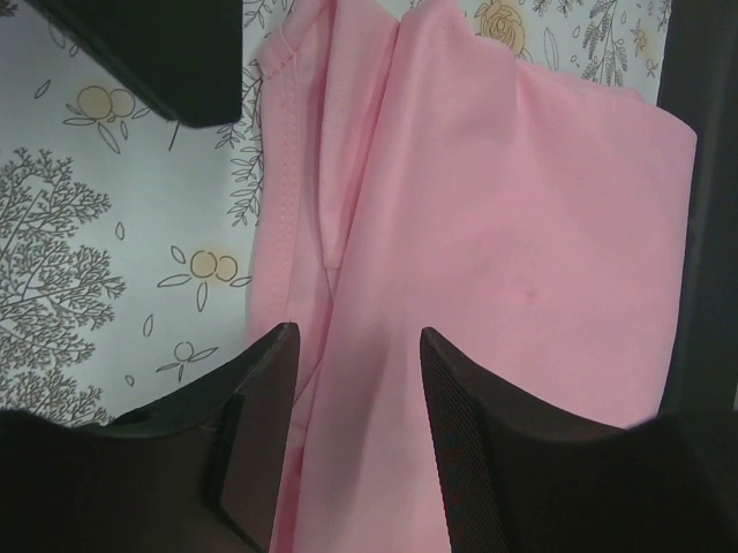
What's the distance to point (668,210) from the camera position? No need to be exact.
0.22 meters

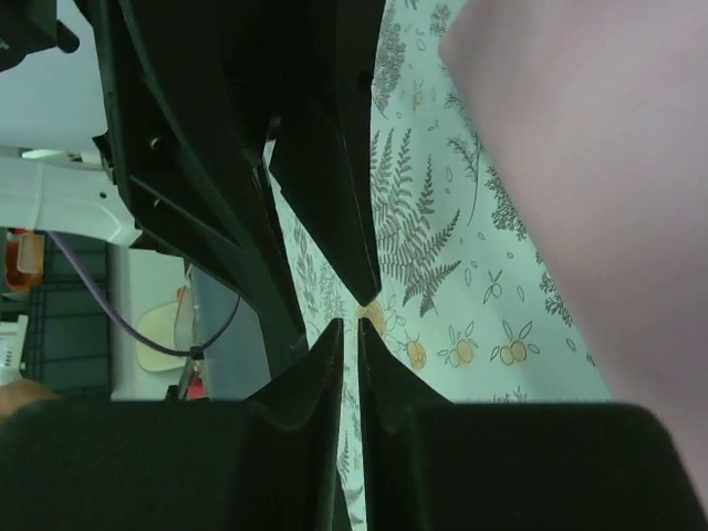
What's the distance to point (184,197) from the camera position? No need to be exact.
0.14 meters

